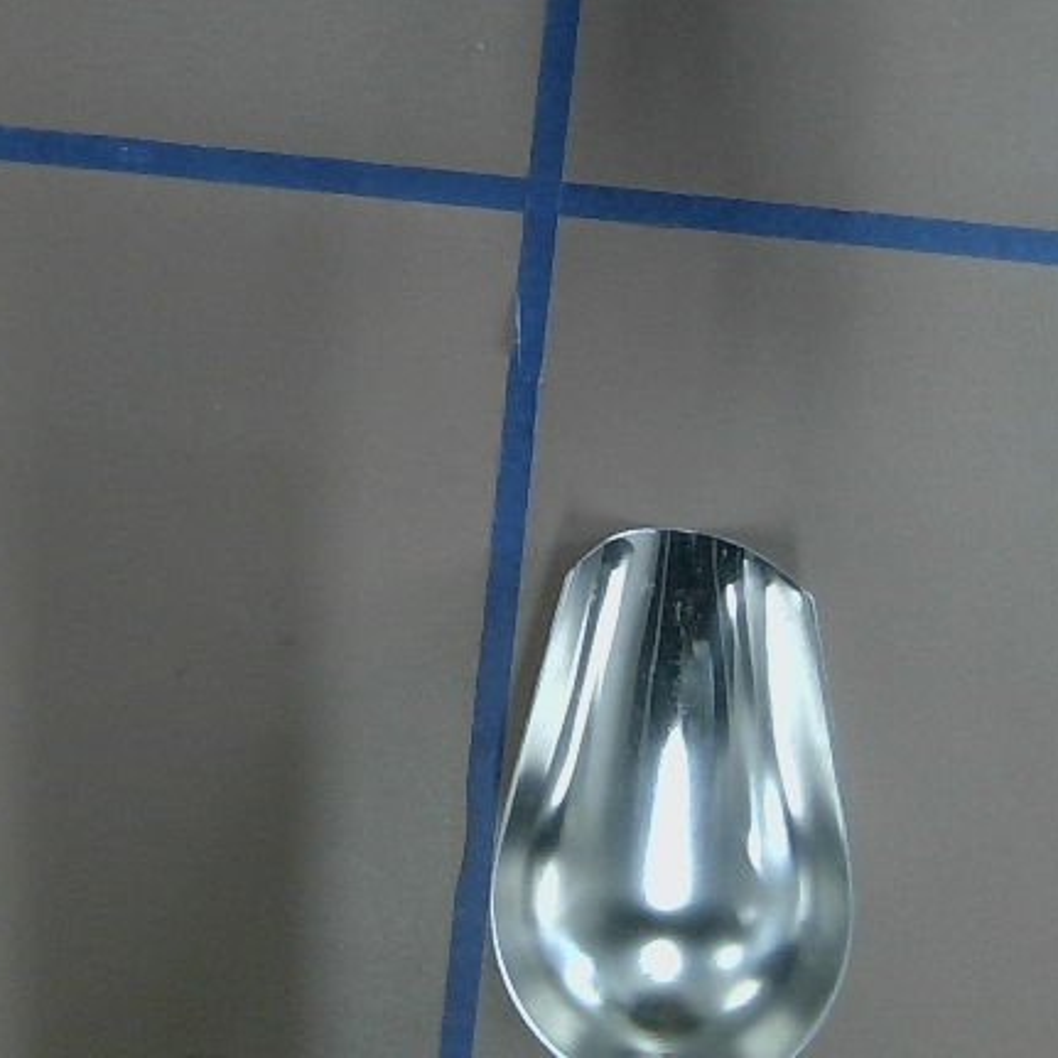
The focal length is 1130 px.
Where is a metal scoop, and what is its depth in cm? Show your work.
Position in the image: (681, 835)
Endpoints: (506, 792), (838, 792)
Span in the image = 838 - 506 = 332 px
True span: about 9.5 cm
Distance from the camera = focal length * true span / span in the image = 1130 * 9.5 / 332 = 32.3 cm
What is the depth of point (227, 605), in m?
0.34
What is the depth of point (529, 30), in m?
0.33
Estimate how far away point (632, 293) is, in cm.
33.4
